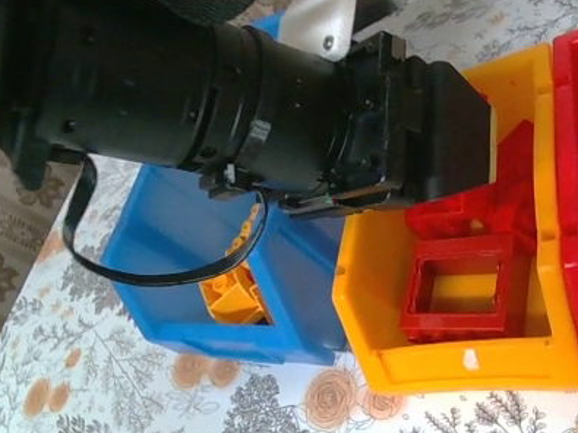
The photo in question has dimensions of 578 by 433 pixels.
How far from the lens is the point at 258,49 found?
20.8 centimetres

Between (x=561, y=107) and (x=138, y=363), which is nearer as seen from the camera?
(x=561, y=107)

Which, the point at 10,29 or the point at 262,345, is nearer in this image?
the point at 10,29

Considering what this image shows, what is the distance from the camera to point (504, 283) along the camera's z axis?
297mm

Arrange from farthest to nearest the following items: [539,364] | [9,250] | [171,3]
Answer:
[9,250]
[539,364]
[171,3]

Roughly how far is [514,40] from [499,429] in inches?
11.59

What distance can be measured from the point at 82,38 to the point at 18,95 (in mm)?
25

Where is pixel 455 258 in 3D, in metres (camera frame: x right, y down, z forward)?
(0.099, 0.025, 0.329)

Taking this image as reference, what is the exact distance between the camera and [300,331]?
33.1 centimetres

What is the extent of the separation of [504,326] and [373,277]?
0.078m

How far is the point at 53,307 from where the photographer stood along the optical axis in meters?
0.661

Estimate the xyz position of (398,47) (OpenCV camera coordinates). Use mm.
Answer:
(42, -64, 218)

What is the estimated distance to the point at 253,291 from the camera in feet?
1.346

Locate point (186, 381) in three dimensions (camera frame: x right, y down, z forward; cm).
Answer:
(-8.2, 13.3, 46.4)

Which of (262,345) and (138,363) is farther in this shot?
(138,363)

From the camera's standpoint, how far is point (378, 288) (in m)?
0.324

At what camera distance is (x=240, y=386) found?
1.390 feet

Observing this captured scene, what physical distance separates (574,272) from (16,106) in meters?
0.214

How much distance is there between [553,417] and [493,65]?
0.197 metres

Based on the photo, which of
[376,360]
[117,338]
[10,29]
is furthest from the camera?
[117,338]

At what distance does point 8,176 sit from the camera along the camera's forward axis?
0.805 m

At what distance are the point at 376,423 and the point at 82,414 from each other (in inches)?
12.20

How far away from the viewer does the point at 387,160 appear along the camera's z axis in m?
0.205
